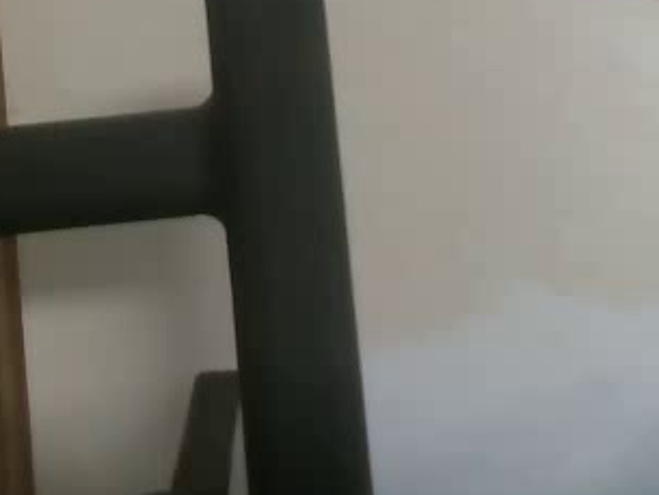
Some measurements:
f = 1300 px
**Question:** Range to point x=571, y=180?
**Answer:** Approximately 22.2 centimetres

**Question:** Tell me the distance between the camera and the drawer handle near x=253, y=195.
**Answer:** Approximately 15.3 centimetres

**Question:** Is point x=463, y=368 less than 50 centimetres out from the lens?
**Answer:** Yes

